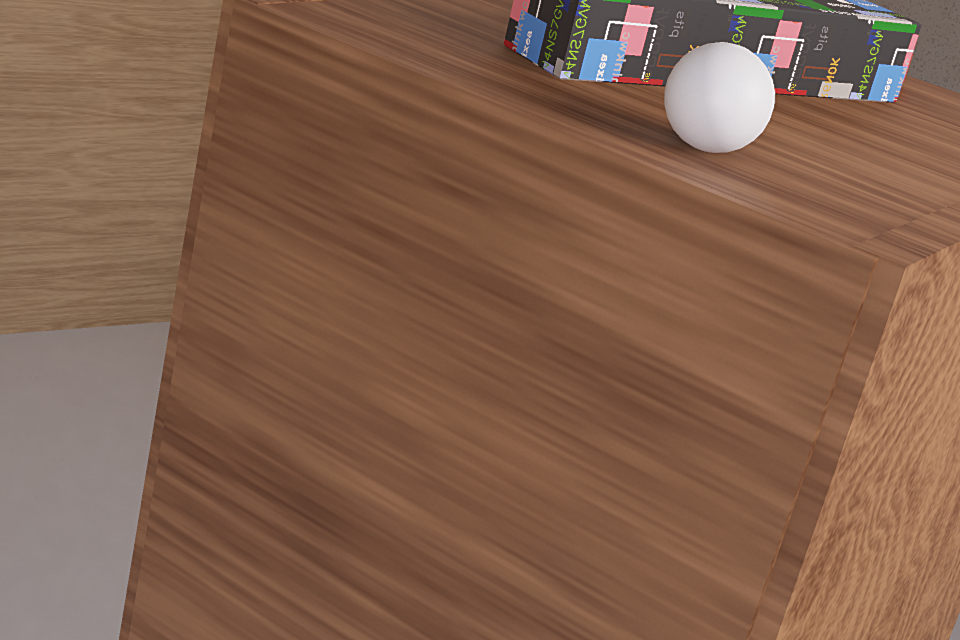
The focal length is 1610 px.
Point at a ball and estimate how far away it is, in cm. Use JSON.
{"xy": [719, 97], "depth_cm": 54.9}
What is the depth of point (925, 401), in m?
0.588
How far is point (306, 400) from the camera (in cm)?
64.8
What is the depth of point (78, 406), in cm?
324.7
